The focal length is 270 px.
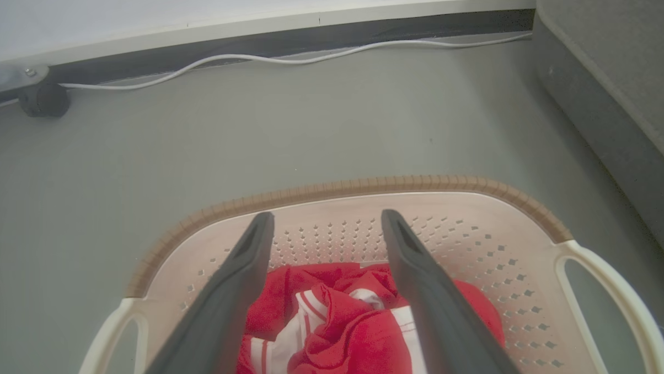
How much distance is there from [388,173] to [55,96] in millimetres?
530

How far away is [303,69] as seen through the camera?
1.503ft

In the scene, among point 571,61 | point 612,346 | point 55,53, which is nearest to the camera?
point 612,346

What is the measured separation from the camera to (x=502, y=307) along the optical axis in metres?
0.228

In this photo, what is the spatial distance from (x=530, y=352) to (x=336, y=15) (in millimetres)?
498

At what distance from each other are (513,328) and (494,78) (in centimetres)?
39.9

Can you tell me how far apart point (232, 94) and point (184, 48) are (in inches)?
4.59

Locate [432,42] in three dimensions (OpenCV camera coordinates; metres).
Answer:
(0.181, -0.262, 0.480)

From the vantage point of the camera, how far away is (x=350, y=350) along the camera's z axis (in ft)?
0.628

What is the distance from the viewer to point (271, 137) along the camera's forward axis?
39.6cm

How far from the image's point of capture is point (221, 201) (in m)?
0.352

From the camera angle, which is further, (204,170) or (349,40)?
(349,40)

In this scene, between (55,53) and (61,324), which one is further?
(55,53)

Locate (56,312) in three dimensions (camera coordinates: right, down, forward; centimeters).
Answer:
(-31.1, 14.2, 29.4)

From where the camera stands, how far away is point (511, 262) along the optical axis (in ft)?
0.685

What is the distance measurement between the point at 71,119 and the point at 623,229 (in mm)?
809

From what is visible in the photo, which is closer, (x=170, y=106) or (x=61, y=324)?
(x=61, y=324)

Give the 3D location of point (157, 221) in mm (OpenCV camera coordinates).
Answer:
(-221, 43, 341)

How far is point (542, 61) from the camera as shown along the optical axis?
0.374 metres

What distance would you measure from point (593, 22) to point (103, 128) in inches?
26.14

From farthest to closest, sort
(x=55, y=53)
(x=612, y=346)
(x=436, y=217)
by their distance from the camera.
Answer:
(x=55, y=53)
(x=612, y=346)
(x=436, y=217)

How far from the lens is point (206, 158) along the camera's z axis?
1.249 ft

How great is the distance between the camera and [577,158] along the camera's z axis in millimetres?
378
